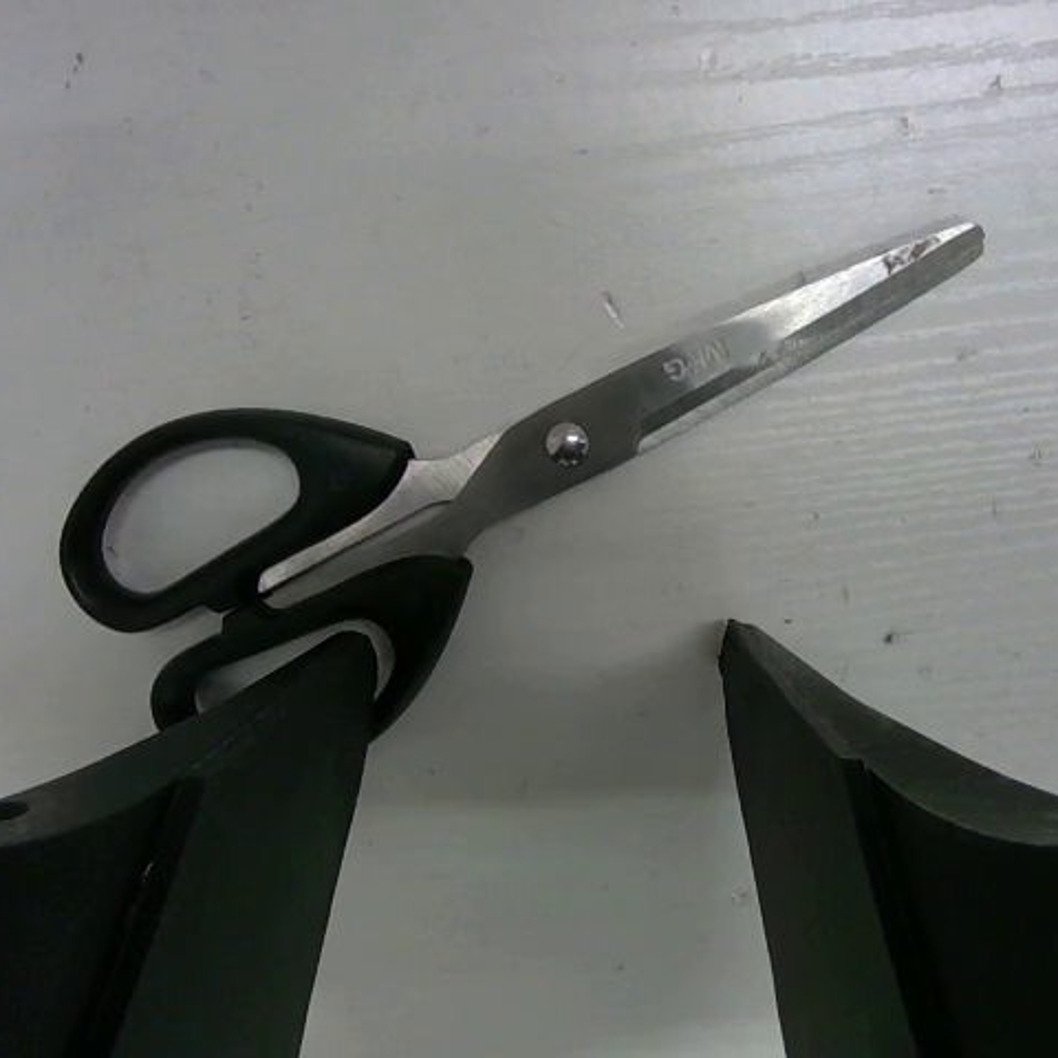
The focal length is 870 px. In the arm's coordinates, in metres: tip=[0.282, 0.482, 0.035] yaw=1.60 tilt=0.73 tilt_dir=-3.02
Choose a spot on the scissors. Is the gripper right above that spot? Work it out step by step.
Scissors: pixel (389, 519)
Going straight down, the gripper lands at: (549, 641)
Offset right in the picture ~ -0.025 m
Offset up in the picture ~ 0.022 m
Picture right, in the arm's axes = (cos(yaw), sin(yaw)) = (cos(1.60), sin(1.60)) = (-0.029, 1.000)
Picture up, in the arm's axes = (-sin(yaw), cos(yaw)) = (-1.000, -0.029)
Move = offset right * picture right + offset up * picture up = -0.025 * (-0.029, 1.000) + 0.022 * (-1.000, -0.029) = (-0.021, -0.026) m
Goal = tip + move = (0.282, 0.482) + (-0.021, -0.026) = (0.261, 0.456) m
Length of the move = sqrt((-0.021)**2 + (-0.026)**2) = 0.033 m
Lined up (within 0.02 m)? 0.033 >= 0.02, so no
